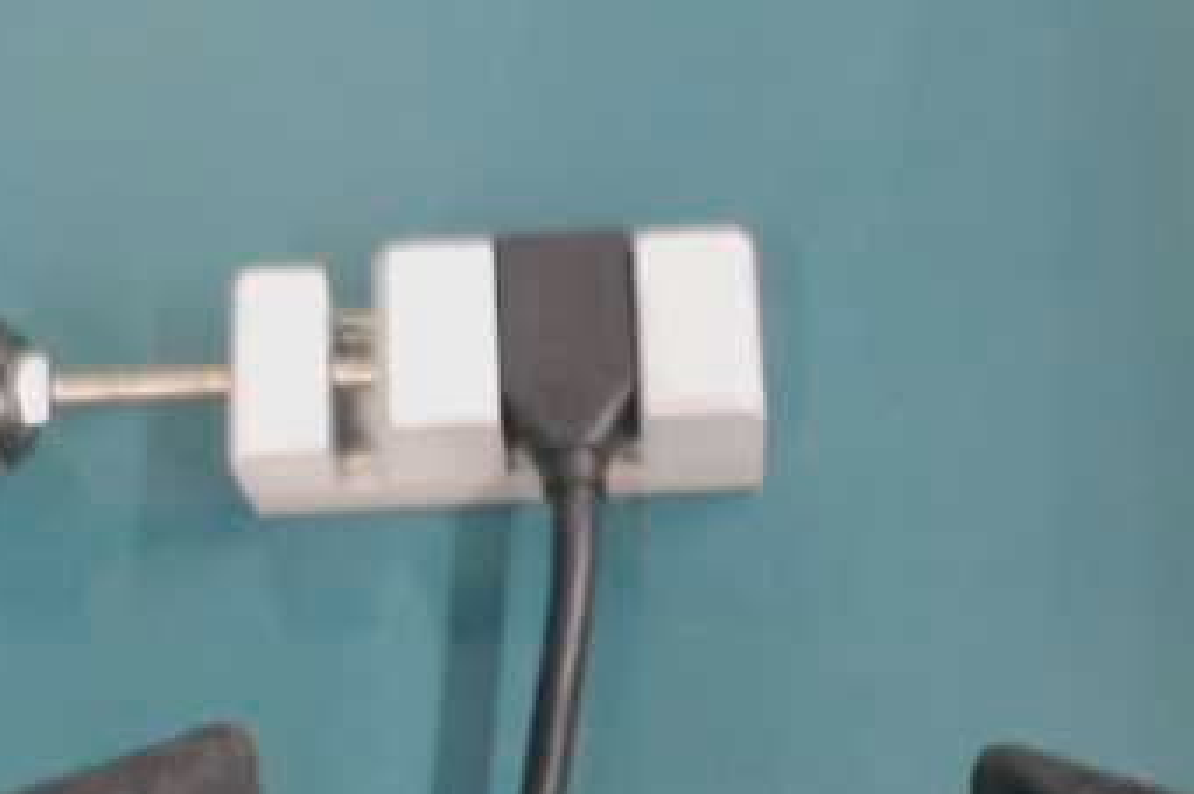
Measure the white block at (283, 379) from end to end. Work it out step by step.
Real span ≈ 3.1 cm
Edges: (283, 267), (283, 512)
Span in pixels = 512 - 267 = 245 px
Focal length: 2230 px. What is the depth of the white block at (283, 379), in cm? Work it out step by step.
Distance from the camera = focal length * real span / span in pixels = 2230 * 3.1 / 245 = 28.2 cm
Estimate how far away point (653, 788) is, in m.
0.273
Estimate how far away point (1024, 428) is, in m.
0.289
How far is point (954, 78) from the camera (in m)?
0.311
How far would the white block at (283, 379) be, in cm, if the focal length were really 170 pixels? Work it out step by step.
Distance from the camera = focal length * real span / span in pixels = 170 * 3.1 / 245 = 2.2 cm
